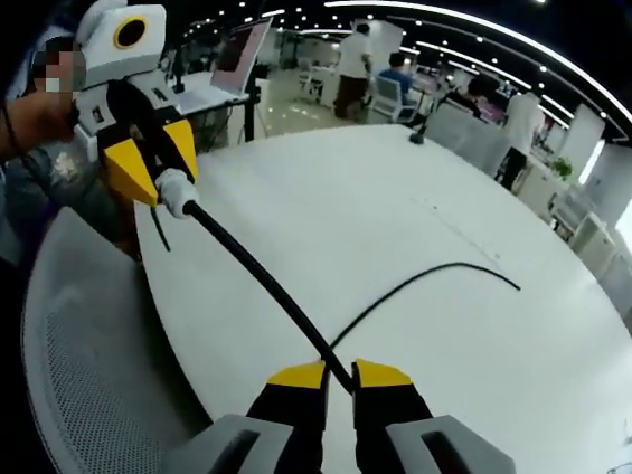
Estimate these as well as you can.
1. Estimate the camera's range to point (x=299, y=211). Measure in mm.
Somewhere near 447 mm.
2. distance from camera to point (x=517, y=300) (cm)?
I'd estimate 35.1 cm.
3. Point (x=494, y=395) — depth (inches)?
It's roughly 8.4 in from the lens.
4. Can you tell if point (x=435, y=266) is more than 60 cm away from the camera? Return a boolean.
false
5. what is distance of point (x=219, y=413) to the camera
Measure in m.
Around 0.188 m.
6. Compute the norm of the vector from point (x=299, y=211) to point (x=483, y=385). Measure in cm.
Approximately 43.8 cm.
